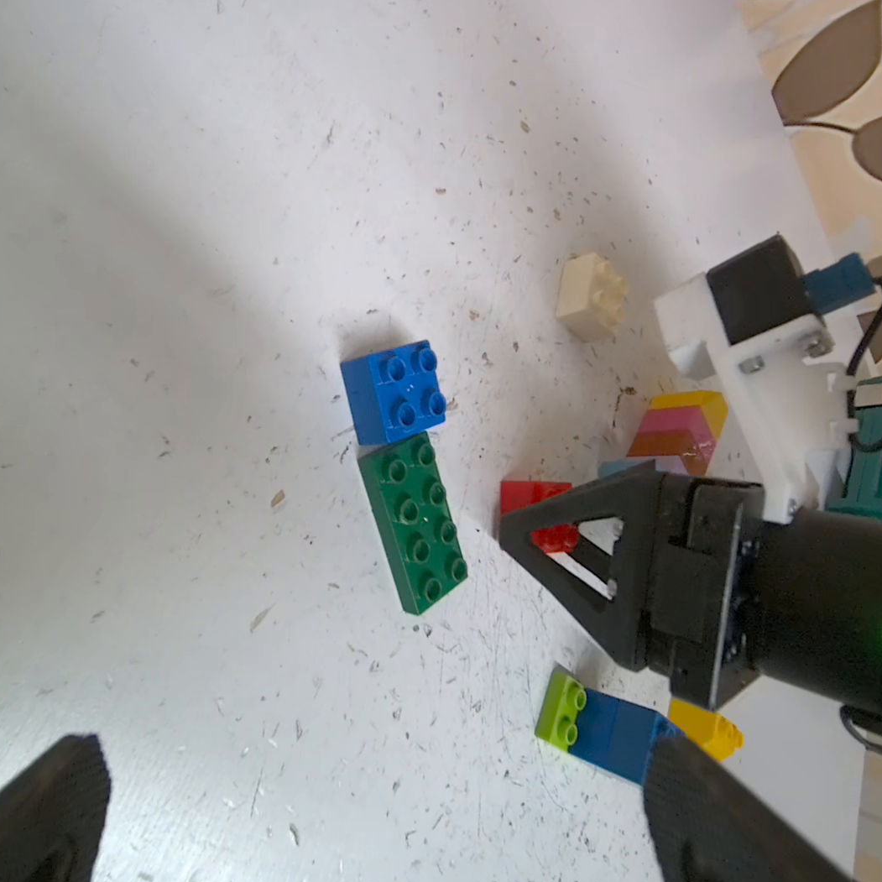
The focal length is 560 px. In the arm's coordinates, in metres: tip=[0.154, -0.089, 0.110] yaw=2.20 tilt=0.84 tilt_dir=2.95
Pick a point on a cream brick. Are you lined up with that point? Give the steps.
Cream brick: at (592, 298)
Going straight down, the gripper lands at: (169, 640)
Gap right in the image ≈ 0.207 m
Gap up in the image ≈ 0.135 m
Image right, in the arm's axes = (cos(yaw), sin(yaw)) = (cos(2.20), sin(2.20)) = (-0.589, 0.808)
Image up, in the arm's axes = (-sin(yaw), cos(yaw)) = (-0.808, -0.589)
Move = gap right × image right + gap up × image up = 0.207 × (-0.589, 0.808) + 0.135 × (-0.808, -0.589) = (-0.231, 0.088) m
Target = tip + move = (0.154, -0.089) + (-0.231, 0.088) = (-0.077, -0.001) m
Distance to move = √((-0.231)² + 0.088²) = 0.247 m
Lined up (within 0.02 m)? 0.247 ≥ 0.02, so no
